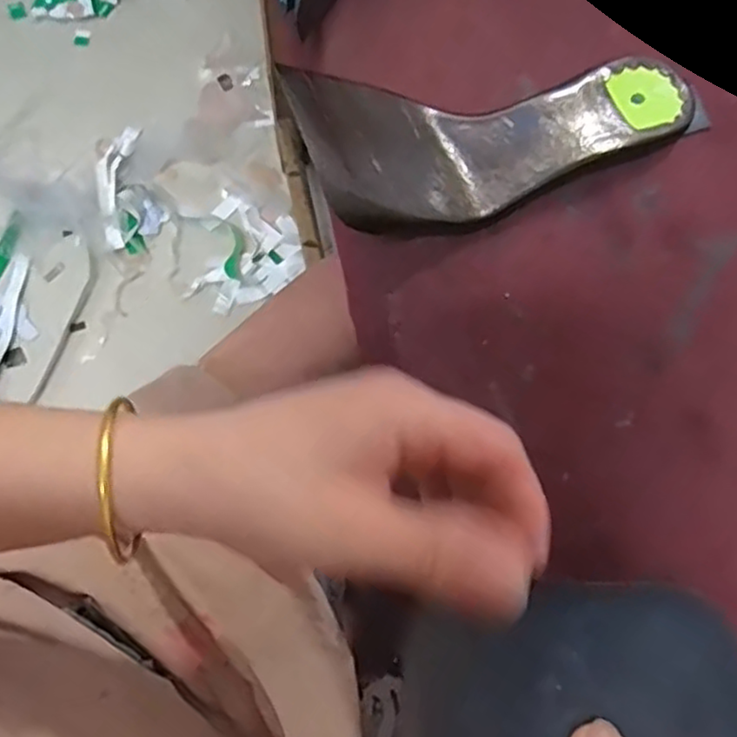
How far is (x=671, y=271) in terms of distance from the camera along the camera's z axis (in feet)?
1.258

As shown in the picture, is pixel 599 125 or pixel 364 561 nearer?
pixel 364 561

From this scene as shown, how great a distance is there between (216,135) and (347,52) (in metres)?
0.777

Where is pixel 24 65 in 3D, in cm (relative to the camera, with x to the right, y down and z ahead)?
(-57.2, -50.4, 115.4)

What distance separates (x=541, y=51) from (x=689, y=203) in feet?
0.413

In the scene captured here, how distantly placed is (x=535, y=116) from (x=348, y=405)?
238 mm

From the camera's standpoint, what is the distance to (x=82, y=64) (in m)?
1.167

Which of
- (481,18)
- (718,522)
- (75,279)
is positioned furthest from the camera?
(75,279)

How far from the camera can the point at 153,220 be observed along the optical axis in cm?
109.2

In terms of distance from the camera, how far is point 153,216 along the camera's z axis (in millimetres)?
1093

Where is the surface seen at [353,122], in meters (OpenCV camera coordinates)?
(-0.007, -0.121, 0.341)

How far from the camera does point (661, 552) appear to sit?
35.1 centimetres

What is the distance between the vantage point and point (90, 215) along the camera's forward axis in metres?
1.077

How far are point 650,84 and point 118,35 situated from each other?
3.494 ft

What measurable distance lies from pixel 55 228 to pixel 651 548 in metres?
1.002

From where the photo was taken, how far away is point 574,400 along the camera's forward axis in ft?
1.189

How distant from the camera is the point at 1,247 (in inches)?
41.66

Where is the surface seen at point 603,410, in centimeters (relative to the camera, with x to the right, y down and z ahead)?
(12.3, 2.2, 36.3)

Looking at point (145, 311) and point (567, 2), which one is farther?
point (145, 311)

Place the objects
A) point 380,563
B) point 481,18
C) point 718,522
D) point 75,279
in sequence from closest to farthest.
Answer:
point 380,563 < point 718,522 < point 481,18 < point 75,279

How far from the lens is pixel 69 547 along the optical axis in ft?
1.213

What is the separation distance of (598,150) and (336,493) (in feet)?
0.867

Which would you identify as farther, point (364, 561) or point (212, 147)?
point (212, 147)
